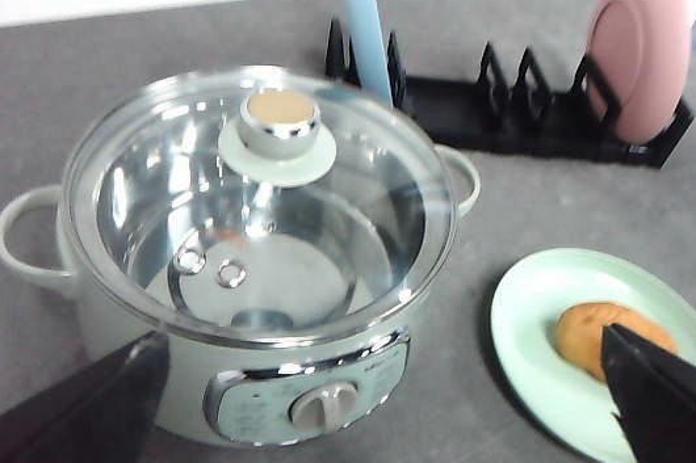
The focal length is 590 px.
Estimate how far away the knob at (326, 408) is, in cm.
31.6
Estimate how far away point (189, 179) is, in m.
0.452
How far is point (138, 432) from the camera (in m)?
0.098
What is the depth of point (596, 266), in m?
0.563
